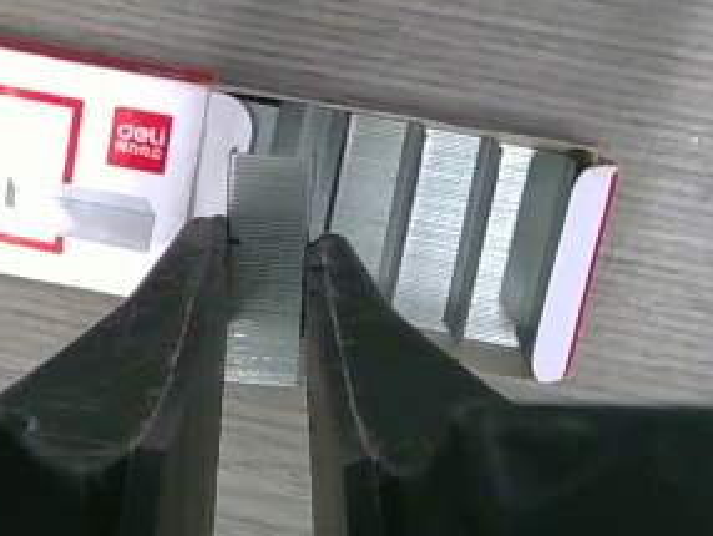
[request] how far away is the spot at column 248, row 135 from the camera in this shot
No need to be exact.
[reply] It's roughly 6 inches from the lens.
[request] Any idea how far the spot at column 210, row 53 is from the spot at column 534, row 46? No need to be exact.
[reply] About 2 inches.
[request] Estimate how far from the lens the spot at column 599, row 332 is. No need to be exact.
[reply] The depth is 7 inches.
